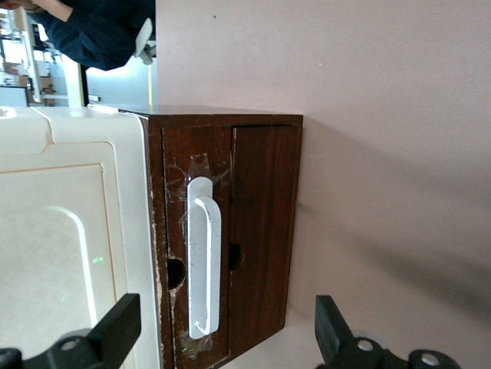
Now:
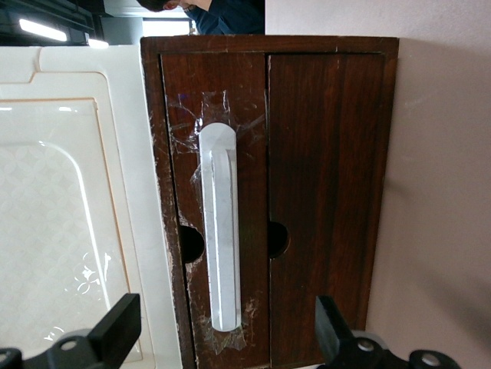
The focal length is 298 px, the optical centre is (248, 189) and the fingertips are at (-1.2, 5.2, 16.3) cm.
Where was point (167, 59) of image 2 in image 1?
[167, 132]
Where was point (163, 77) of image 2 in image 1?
[163, 145]
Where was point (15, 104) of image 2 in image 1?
[24, 174]
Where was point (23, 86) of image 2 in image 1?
[35, 157]
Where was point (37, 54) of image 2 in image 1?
[49, 128]
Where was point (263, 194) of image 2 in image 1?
[227, 224]
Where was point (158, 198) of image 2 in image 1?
[150, 241]
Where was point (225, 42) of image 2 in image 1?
[207, 119]
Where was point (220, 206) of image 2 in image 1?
[213, 239]
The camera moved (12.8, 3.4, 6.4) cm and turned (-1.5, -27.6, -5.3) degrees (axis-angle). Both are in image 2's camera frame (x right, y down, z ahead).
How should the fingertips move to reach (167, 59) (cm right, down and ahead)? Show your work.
Match in image 1: (167, 132)
Lens distortion: small
Corrected for the turn = (167, 132) rotated by (1.5, 27.6, 5.3) degrees = (319, 124)
Disparity in x = 319 - 167 = 152 px
Pixels from centre = 319 - 248 = 71 px
Depth = (focal length · move right - pixels from centre · move ahead) / disparity = (298 · 12.8 - 71 · 6.4) / 152 = (3814.4 - 454.4) / 152 = 3360 / 152 = 22.1 cm
Right of the camera = (x - centre x) · depth / focal length = (167 - 248) · 22.1 / 298 = -6.0 cm
Down from the camera = (y - centre y) · depth / focal length = (59 - 189) · 22.1 / 298 = -9.6 cm
Offset = (right, down, depth) - fingertips = (-6.0, -9.6, 22.1) - (-1.2, 5.2, 16.3) = (-4.8, -14.8, 5.8) cm
Between the fingers? no
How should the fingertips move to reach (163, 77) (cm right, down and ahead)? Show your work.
Match in image 1: (163, 145)
Lens distortion: small
Corrected for the turn = (163, 145) rotated by (1.5, 27.6, 5.3) degrees = (314, 137)
Disparity in x = 314 - 163 = 151 px
Pixels from centre = 314 - 248 = 66 px
Depth = (focal length · move right - pixels from centre · move ahead) / disparity = (298 · 12.8 - 66 · 6.4) / 151 = (3814.4 - 422.4) / 151 = 3392 / 151 = 22.5 cm
Right of the camera = (x - centre x) · depth / focal length = (163 - 248) · 22.5 / 298 = -6.4 cm
Down from the camera = (y - centre y) · depth / focal length = (77 - 189) · 22.5 / 298 = -8.5 cm
Offset = (right, down, depth) - fingertips = (-6.4, -8.5, 22.5) - (-1.2, 5.2, 16.3) = (-5.2, -13.7, 6.2) cm
Between the fingers? no
